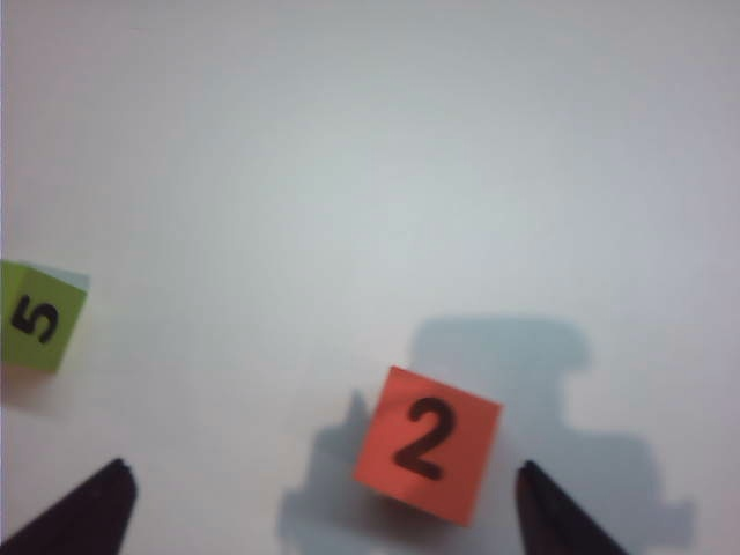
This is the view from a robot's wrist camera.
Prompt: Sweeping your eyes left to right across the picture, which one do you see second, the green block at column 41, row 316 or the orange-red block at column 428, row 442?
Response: The orange-red block

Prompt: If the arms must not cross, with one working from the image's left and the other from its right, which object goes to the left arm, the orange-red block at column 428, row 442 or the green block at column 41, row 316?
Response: The green block

